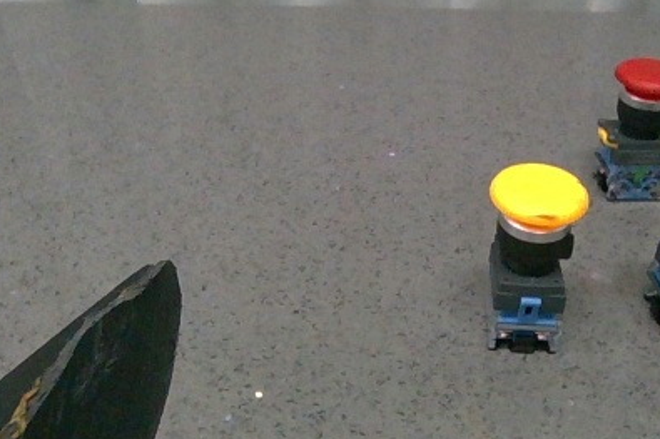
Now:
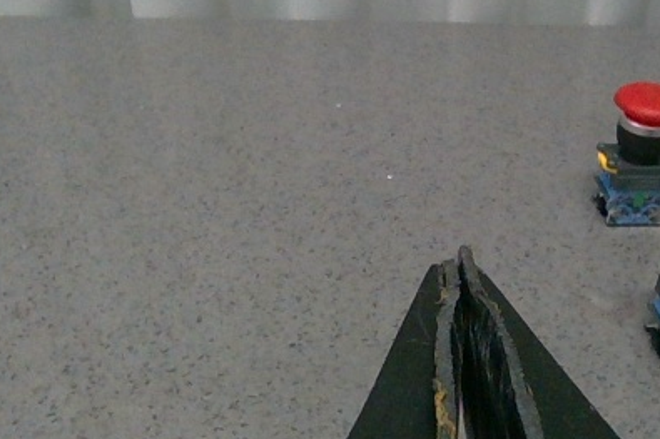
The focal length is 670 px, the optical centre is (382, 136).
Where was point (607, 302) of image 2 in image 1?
[607, 272]
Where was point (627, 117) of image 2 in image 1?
[627, 91]
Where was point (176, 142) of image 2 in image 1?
[180, 121]
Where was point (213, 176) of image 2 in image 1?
[217, 153]
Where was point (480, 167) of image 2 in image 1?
[482, 145]
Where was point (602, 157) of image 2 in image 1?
[602, 132]
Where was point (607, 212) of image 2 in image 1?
[607, 187]
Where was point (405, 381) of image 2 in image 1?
on the gripper
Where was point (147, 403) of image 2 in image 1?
hidden
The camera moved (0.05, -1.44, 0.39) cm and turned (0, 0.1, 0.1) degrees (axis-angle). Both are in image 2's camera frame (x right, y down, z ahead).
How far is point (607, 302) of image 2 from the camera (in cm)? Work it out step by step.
In image 1: (607, 272)
Lens distortion: small
With the camera's turn undone = (607, 272) rotated by (0, -0.1, -0.1) degrees = (606, 272)
Shift in y = 272 − 302 = -30 px
Pixels from centre = 272 − 136 = 136 px
Depth = (focal length × move down − pixels from centre × move ahead) ÷ shift = (670 × (-1.44) − 136 × 0.39) ÷ (-30) = (-964.8 − 53.04) ÷ (-30) = -1017.84 ÷ (-30) = 33.9 cm
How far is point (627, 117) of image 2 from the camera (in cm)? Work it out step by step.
In image 1: (627, 91)
Lens distortion: small
With the camera's turn undone = (627, 91) rotated by (0, -0.1, -0.1) degrees = (626, 91)
Shift in y = 91 − 117 = -26 px
Pixels from centre = 91 − 136 = -45 px
Depth = (focal length × move down − pixels from centre × move ahead) ÷ shift = (670 × (-1.44) − (-45) × 0.39) ÷ (-26) = (-964.8 − (-17.55)) ÷ (-26) = -947.25 ÷ (-26) = 36.4 cm
